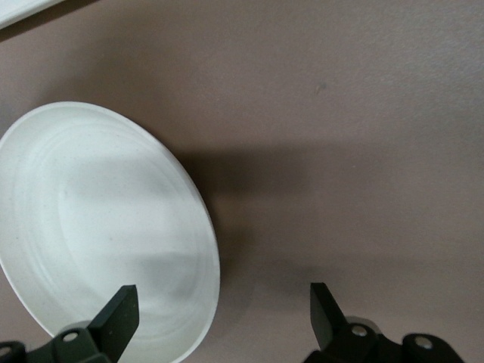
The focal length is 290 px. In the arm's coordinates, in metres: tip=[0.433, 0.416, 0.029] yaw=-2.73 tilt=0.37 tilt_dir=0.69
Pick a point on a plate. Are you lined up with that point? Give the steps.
Plate: at (103, 213)
Where the gripper would land: (244, 262)
Error right in the image ≈ -0.109 m
Error up in the image ≈ 0.026 m
Image right, in the arm's axes = (cos(yaw), sin(yaw)) = (cos(-2.73), sin(-2.73)) = (-0.916, -0.400)
Image up, in the arm's axes = (-sin(yaw), cos(yaw)) = (0.400, -0.916)
Move = error right × image right + error up × image up = -0.109 × (-0.916, -0.400) + 0.026 × (0.400, -0.916) = (0.110, 0.020) m
New position = tip + move = (0.433, 0.416) + (0.110, 0.020) = (0.543, 0.436) m
Length of the move = √(0.110² + 0.020²) = 0.112 m
Lined up (within 0.02 m)? 0.112 ≥ 0.02, so no
